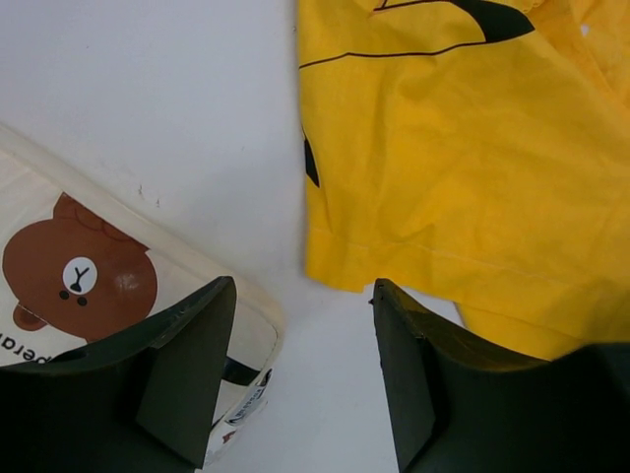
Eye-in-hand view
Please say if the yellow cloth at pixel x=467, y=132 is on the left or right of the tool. Right
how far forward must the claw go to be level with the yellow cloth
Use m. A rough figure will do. Roughly 0.17 m
